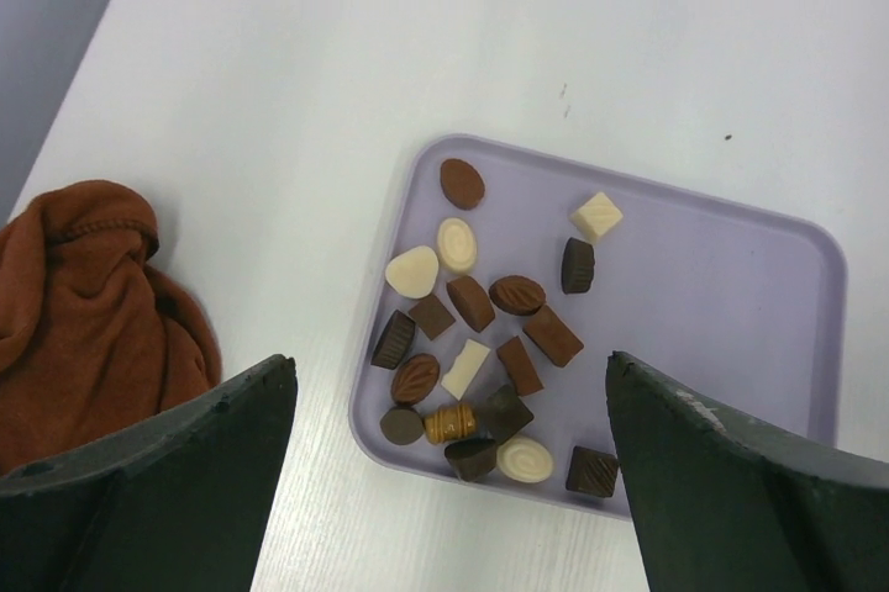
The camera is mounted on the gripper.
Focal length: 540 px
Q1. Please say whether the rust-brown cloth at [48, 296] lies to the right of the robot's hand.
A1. Nope

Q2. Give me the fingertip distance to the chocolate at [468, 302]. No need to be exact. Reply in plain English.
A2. Something like 18 cm.

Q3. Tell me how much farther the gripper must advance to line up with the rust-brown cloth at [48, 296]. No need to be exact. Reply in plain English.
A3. Roughly 9 cm ahead of the tips.

